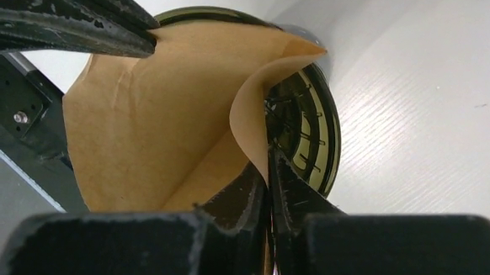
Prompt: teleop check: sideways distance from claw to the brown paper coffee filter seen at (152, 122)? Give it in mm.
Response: 47 mm to the left.

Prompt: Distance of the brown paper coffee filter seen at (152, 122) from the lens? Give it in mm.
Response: 137 mm.

